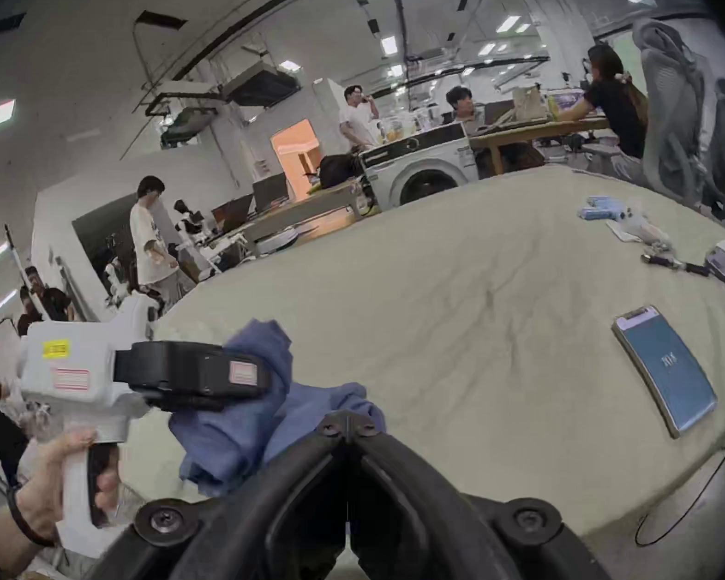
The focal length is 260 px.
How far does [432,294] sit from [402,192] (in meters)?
1.127

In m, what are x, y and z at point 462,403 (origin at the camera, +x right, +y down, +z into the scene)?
(0.097, 0.108, 0.227)

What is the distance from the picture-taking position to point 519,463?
0.154m

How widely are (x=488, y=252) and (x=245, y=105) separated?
6213 mm

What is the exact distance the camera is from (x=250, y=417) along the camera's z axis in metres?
0.175

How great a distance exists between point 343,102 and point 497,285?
6.850 metres

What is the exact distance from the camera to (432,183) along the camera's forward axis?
134.3 cm

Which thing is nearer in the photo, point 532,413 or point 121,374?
point 121,374

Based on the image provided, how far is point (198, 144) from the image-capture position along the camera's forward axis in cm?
481.6

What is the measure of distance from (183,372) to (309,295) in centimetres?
43.5

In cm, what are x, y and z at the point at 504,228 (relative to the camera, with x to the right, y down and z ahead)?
(31.1, -13.6, 51.6)

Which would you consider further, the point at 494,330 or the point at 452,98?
the point at 452,98

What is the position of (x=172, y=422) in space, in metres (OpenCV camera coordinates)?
(-0.158, 0.111, 0.162)

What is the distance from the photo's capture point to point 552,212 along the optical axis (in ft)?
1.611

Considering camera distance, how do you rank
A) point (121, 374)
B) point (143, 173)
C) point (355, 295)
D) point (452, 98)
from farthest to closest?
1. point (143, 173)
2. point (452, 98)
3. point (355, 295)
4. point (121, 374)

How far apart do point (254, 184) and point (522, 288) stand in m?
1.688

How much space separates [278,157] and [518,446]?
6966 mm

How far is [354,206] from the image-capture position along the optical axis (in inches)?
57.57

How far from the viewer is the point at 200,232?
3.478 meters

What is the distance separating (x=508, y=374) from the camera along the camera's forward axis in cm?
23.1

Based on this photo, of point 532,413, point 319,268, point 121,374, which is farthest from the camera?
point 319,268

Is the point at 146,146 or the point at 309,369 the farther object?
the point at 146,146

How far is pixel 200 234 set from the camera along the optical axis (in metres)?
3.479
